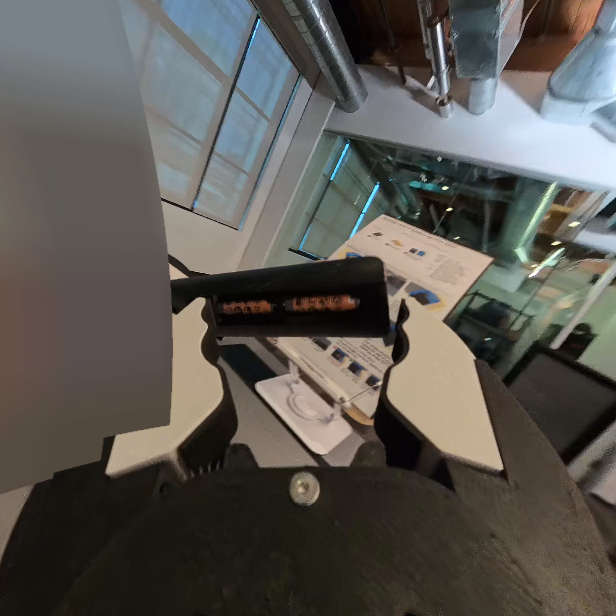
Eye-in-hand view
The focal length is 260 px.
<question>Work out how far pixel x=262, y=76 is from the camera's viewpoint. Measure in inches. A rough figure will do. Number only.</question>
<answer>113</answer>
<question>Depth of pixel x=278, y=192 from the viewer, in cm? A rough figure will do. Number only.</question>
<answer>351</answer>
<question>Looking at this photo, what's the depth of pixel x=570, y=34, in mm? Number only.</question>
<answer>2101</answer>
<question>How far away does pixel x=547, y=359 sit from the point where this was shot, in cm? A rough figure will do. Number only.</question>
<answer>70</answer>
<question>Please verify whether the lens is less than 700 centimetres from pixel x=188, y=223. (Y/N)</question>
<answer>Y</answer>
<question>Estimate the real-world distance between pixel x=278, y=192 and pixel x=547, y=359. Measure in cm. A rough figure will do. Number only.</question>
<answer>345</answer>
